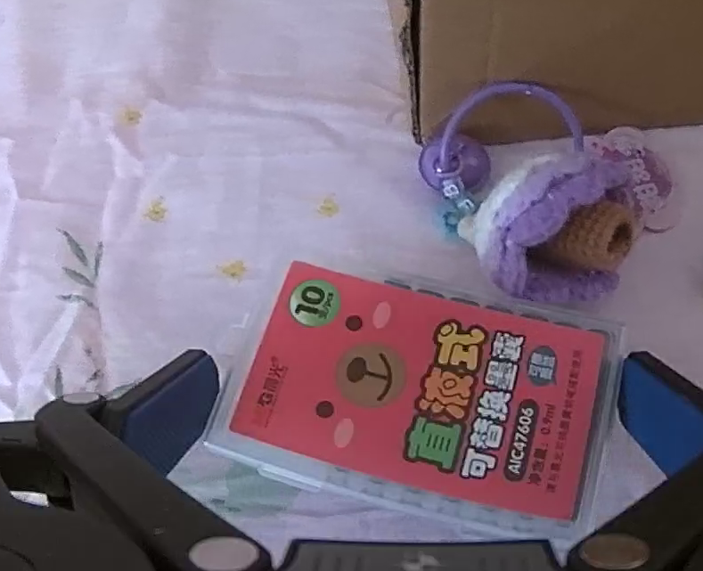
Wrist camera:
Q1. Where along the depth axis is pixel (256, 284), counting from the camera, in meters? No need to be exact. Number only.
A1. 0.19

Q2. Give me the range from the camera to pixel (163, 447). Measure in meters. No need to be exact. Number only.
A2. 0.12

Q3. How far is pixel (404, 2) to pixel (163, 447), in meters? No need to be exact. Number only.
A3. 0.11

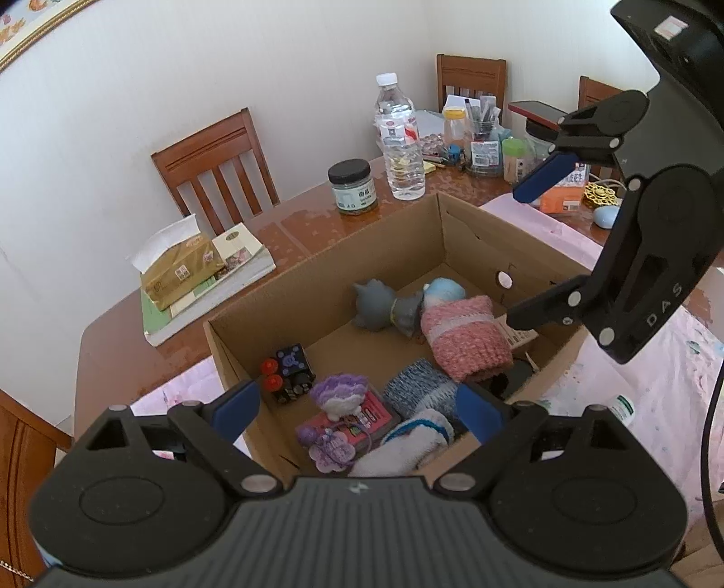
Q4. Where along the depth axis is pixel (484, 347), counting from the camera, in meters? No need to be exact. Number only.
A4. 0.27

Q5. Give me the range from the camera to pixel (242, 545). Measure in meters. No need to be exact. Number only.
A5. 0.04

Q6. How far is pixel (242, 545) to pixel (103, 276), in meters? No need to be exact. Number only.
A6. 1.43

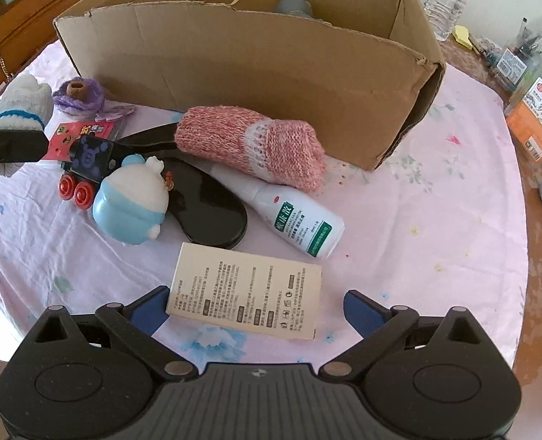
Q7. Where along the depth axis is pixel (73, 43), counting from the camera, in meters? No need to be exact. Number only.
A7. 0.14

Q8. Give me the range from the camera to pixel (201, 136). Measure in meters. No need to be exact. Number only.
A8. 0.13

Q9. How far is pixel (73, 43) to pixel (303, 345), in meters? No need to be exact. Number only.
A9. 0.29

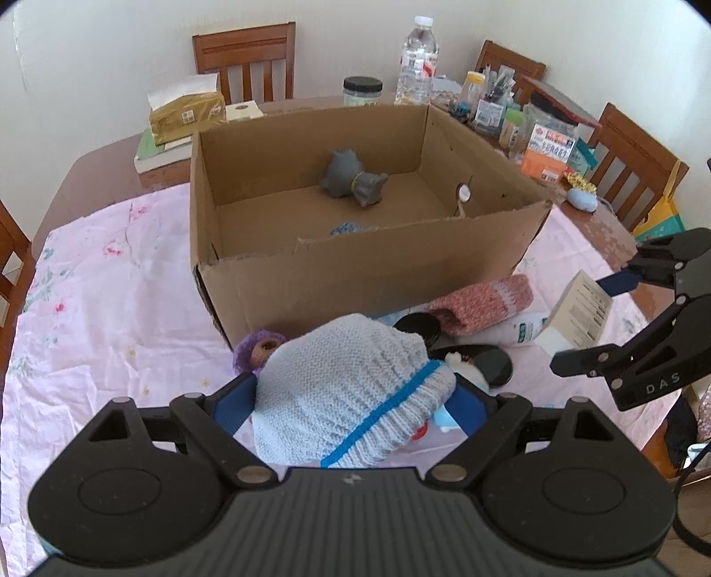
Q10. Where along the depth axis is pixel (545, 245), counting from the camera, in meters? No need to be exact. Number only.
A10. 0.37

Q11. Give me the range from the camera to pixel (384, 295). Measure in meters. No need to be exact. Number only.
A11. 0.26

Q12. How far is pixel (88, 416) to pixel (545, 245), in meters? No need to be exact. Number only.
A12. 0.52

